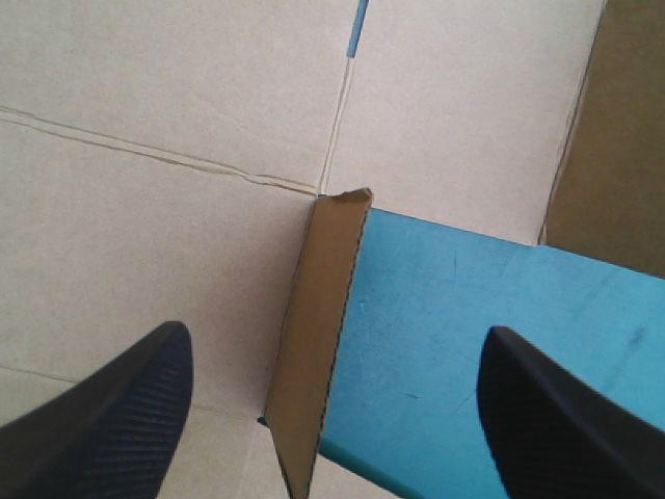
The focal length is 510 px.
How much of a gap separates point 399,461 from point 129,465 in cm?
17.7

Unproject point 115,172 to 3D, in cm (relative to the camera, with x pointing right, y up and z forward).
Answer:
(-9.0, 2.2, 21.5)

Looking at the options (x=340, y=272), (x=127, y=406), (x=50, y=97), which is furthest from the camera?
(x=50, y=97)

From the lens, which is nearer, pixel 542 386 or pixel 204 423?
pixel 542 386

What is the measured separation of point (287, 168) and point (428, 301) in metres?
0.087

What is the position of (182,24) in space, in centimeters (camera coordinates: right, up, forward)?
(-6.1, 8.3, 21.3)

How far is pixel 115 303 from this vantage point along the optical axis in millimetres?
220

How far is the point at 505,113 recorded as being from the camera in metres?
0.229

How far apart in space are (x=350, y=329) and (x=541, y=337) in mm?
89

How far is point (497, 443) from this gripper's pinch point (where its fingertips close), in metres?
0.039

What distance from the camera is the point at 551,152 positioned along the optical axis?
23.2 cm

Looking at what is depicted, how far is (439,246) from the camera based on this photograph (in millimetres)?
232

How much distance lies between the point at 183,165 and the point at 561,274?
0.578 feet

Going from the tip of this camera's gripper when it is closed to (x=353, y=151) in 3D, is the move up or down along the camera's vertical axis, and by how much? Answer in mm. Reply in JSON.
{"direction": "up", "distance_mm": 65}

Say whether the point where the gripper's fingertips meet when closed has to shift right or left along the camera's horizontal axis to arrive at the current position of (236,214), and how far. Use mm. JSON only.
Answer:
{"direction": "left", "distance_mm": 42}

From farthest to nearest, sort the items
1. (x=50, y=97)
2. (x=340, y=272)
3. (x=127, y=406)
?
(x=50, y=97)
(x=340, y=272)
(x=127, y=406)

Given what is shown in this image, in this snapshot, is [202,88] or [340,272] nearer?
[340,272]

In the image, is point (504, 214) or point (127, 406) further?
point (504, 214)

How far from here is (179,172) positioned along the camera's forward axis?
0.218 m

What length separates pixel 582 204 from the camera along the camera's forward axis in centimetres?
21.7

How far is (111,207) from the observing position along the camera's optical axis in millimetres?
216

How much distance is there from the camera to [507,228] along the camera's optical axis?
0.233m

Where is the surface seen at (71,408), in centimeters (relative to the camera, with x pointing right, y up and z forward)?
(-4.1, -2.9, 8.1)

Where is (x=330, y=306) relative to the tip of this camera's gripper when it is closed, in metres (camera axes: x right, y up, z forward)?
(-0.001, 0.008, 0.033)

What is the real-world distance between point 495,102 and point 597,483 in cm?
18.4

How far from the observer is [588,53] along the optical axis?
231 millimetres
